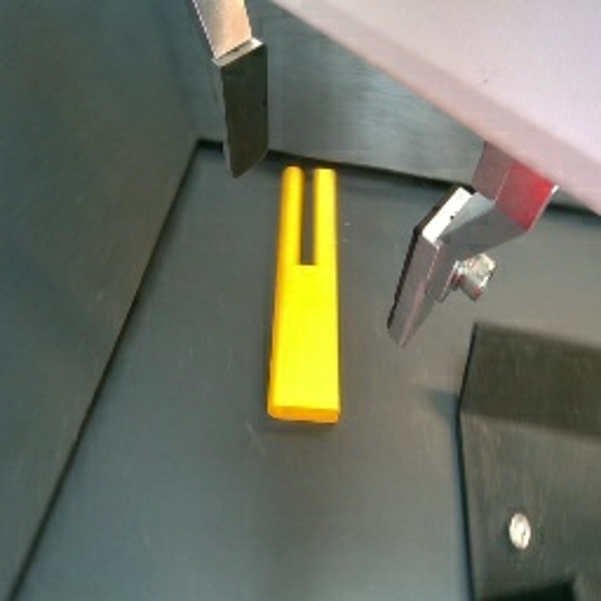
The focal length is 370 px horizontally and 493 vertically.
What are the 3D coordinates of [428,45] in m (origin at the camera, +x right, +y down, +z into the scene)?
(0.025, -0.035, 0.067)

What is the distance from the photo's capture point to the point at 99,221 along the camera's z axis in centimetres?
22.6

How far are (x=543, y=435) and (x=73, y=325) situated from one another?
26.6cm

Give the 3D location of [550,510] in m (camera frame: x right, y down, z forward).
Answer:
(0.132, 0.080, 0.187)

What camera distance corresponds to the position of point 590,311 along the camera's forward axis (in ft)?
0.83

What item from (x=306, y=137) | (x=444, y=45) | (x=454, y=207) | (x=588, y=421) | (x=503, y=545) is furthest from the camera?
(x=306, y=137)

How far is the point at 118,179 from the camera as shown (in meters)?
0.24

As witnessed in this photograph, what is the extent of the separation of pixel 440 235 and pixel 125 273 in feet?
0.65

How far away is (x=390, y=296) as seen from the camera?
0.25 metres

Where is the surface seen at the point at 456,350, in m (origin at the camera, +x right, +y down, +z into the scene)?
(0.105, 0.023, 0.235)

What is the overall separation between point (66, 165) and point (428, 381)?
0.24 m

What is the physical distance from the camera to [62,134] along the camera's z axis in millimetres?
217

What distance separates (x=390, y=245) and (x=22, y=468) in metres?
0.24

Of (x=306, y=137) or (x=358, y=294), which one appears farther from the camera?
(x=306, y=137)

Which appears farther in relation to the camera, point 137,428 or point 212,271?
point 212,271

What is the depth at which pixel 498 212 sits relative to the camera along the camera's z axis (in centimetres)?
9.3

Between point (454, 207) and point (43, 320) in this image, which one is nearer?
point (454, 207)

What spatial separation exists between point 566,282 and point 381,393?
0.524 feet

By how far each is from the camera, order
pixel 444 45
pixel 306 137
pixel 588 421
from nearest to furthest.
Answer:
1. pixel 444 45
2. pixel 588 421
3. pixel 306 137

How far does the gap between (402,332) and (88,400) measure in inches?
6.75

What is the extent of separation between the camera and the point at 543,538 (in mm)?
181

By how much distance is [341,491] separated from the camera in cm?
19.4

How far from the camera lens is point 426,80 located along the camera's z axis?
0.230 feet
